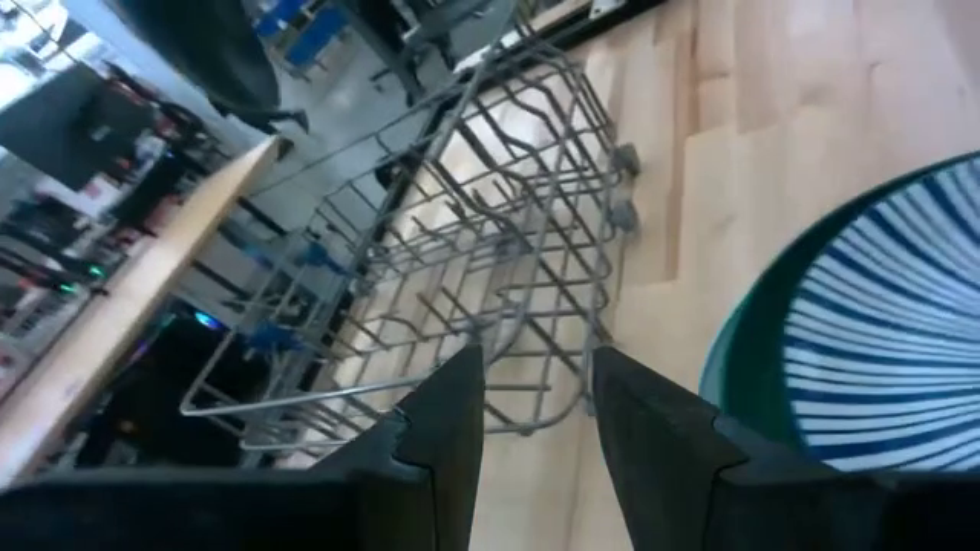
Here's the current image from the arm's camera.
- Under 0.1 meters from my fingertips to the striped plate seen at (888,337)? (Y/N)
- N
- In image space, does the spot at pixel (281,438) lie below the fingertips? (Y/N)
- Y
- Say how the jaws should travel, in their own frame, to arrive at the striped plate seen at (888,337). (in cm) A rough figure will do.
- Right: 16 centimeters; down: 4 centimeters; forward: 10 centimeters
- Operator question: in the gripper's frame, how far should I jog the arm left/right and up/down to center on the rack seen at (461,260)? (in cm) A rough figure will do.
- Left: 5 centimeters; down: 10 centimeters
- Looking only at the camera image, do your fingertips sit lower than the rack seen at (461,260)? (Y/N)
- Y
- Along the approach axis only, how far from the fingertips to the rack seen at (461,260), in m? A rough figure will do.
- 0.40 meters
